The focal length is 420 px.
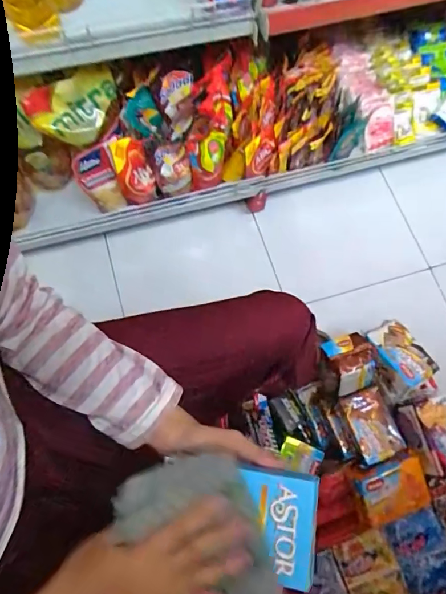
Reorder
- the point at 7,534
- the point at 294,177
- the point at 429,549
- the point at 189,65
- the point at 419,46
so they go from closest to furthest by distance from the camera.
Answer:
1. the point at 7,534
2. the point at 429,549
3. the point at 189,65
4. the point at 294,177
5. the point at 419,46

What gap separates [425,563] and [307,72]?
1.056m

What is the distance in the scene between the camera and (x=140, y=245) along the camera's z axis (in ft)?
3.803

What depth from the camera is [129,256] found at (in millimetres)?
1158

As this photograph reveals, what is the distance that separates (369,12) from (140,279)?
0.807 metres

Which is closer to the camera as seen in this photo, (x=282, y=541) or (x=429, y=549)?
(x=282, y=541)

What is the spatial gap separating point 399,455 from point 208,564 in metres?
0.482

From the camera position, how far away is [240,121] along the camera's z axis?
0.986m

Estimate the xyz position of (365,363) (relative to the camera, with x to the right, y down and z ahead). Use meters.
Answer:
(0.250, 0.117, 0.745)

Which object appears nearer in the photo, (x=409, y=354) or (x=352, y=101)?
(x=409, y=354)

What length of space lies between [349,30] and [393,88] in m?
0.202

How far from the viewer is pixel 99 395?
0.454m

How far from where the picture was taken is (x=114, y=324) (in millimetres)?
551

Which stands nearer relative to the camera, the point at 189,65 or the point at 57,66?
the point at 57,66

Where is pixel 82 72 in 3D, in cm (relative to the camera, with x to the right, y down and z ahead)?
(-26.4, -42.1, 79.4)

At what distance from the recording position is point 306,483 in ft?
1.183

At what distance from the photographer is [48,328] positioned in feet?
1.453

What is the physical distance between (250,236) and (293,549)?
0.888 m

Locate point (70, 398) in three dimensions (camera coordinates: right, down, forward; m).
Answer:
(-0.166, 0.110, 0.461)

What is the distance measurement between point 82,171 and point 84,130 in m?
0.083

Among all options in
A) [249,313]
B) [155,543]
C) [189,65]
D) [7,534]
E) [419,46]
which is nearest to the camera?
[155,543]

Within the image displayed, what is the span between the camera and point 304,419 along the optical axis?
0.833 metres

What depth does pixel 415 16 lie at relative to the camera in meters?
1.118
